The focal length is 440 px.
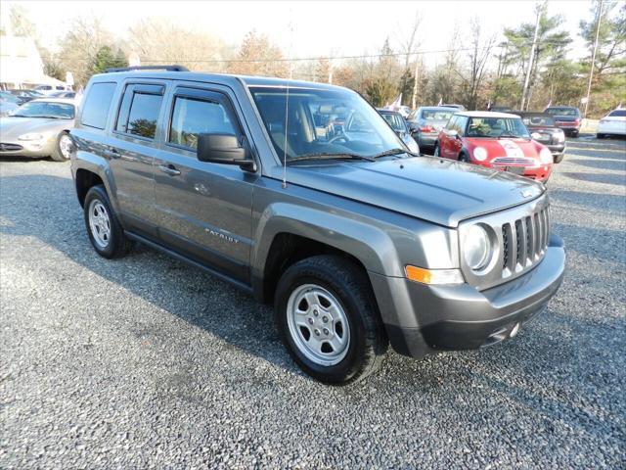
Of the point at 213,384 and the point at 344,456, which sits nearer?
the point at 344,456

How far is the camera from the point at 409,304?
2309 millimetres

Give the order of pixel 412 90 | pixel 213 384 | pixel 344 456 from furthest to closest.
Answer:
1. pixel 412 90
2. pixel 213 384
3. pixel 344 456

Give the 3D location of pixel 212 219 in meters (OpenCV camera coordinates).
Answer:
(-0.75, -0.11, 3.29)

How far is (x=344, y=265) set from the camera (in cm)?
259

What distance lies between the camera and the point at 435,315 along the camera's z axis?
2.28 metres

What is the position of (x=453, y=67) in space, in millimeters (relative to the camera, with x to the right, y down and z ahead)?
(16198, -19358, 50812)

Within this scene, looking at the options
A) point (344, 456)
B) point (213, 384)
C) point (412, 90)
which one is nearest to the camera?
point (344, 456)

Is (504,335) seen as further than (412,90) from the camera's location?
No

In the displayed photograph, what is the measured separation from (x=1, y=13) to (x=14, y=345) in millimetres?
34512

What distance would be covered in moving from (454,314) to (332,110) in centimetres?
209

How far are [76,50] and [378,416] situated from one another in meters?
73.6

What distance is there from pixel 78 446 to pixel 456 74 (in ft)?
182

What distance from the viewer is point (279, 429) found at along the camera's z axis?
244cm

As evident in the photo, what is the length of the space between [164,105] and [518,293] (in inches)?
119

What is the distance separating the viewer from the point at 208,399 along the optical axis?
265cm

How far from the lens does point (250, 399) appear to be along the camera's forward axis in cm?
266

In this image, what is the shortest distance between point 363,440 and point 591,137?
27.8 m

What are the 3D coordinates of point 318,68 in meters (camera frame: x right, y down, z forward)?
(0.61, -18.77, 49.56)

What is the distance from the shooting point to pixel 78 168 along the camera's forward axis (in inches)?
194

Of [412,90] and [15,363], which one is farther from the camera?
[412,90]

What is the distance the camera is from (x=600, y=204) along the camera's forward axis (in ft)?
26.8

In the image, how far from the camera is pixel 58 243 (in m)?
5.30
